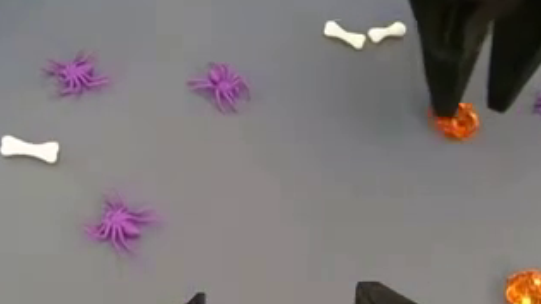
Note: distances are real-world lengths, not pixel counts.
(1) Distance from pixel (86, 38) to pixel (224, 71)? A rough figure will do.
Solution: 7 cm
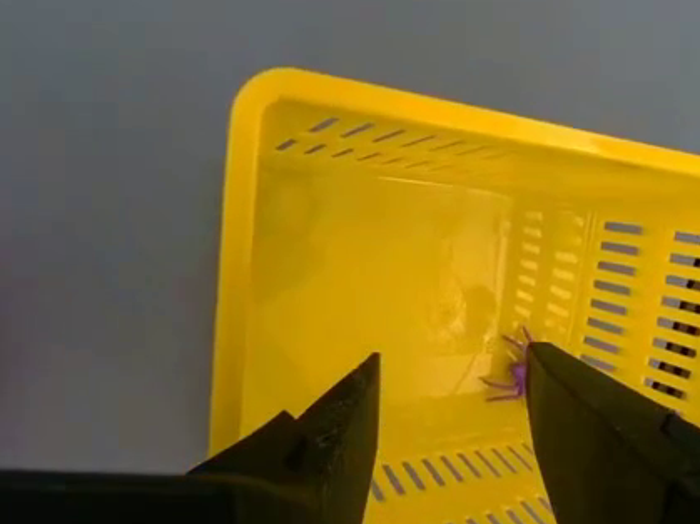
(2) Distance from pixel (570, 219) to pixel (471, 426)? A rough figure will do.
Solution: 8 cm
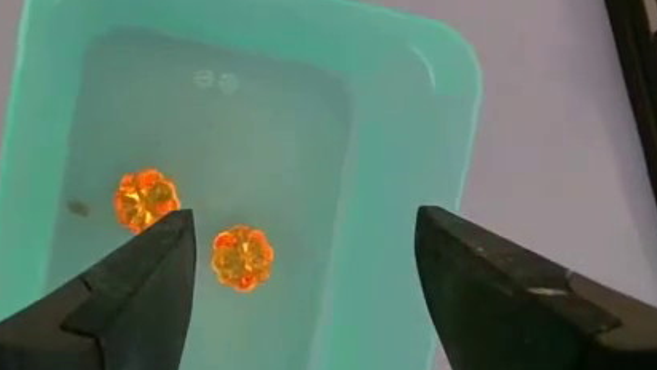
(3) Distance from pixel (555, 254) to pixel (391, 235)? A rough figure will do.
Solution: 9 cm
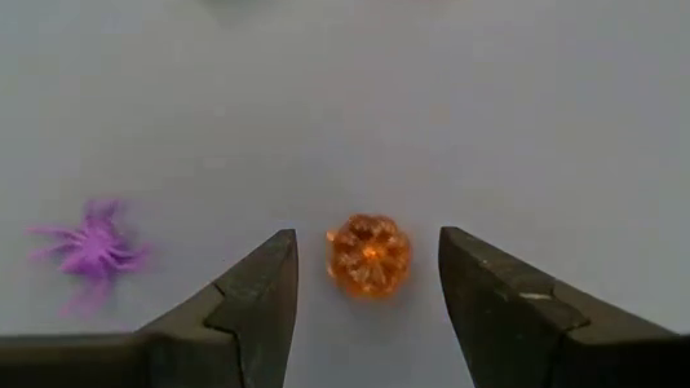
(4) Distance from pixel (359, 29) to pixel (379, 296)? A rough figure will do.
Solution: 8 cm
